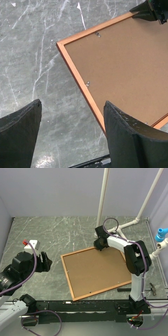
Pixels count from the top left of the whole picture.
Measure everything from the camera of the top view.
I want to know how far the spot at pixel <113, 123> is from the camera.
10.7 cm

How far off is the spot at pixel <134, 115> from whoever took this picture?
41.7 cm

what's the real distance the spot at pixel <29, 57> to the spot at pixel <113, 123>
32.5 cm

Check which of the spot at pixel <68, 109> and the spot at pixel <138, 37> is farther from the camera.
The spot at pixel <138, 37>

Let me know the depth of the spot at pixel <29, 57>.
37.6 cm

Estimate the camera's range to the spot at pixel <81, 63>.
40.0 cm

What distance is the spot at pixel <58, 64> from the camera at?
39.3 cm

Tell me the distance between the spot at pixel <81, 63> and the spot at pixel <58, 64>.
5.9 cm

